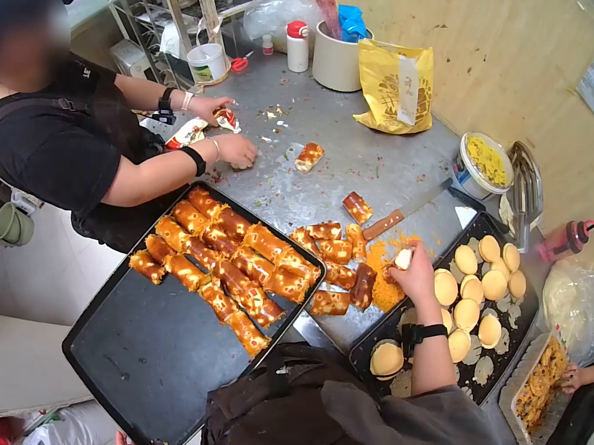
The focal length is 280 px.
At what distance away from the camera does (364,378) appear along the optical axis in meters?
0.512

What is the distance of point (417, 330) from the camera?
1.460ft

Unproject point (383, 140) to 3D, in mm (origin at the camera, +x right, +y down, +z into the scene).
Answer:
(267, -249, 784)

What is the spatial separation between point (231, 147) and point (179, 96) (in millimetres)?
241

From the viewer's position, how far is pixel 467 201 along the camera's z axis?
72.8 cm

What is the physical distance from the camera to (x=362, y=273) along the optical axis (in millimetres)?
604

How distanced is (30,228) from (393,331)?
2.281m

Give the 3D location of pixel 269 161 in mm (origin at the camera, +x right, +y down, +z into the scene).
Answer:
(-72, -165, 733)

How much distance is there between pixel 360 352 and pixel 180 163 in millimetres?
556

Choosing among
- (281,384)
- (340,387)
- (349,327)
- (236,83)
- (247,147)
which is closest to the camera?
(340,387)

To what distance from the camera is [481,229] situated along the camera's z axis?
2.246 ft

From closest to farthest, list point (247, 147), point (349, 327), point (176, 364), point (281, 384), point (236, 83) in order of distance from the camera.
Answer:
point (281, 384), point (176, 364), point (349, 327), point (247, 147), point (236, 83)

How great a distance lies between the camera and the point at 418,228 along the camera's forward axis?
2.231ft

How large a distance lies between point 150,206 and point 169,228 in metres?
0.091

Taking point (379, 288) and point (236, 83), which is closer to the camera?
point (379, 288)

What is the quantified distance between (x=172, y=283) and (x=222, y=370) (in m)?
0.231

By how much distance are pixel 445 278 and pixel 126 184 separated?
73.0cm

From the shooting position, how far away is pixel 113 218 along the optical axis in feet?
1.813

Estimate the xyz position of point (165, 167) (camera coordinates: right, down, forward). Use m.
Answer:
(-0.258, -0.113, 0.496)

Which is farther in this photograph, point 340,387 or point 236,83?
point 236,83

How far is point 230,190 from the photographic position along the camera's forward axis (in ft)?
2.296

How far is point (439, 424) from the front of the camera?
208 mm

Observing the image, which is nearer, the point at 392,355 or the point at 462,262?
the point at 392,355
